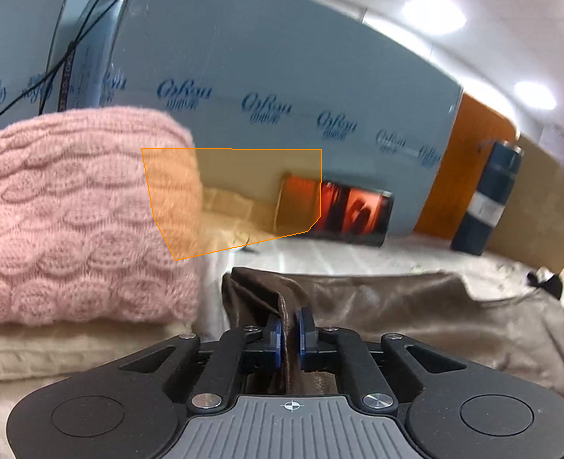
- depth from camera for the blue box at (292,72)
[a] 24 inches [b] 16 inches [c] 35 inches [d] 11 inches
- d
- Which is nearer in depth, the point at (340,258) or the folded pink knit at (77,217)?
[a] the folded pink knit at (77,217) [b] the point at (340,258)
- a
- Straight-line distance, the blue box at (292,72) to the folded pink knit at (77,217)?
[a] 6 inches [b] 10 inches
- b
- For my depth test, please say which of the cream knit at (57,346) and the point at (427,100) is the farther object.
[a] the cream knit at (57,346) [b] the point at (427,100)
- b
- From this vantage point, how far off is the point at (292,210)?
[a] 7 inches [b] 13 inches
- b
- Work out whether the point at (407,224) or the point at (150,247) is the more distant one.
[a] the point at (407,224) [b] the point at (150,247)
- a
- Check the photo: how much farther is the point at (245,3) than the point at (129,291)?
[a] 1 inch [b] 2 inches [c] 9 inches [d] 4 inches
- d
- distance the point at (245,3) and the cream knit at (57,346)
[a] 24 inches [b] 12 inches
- b
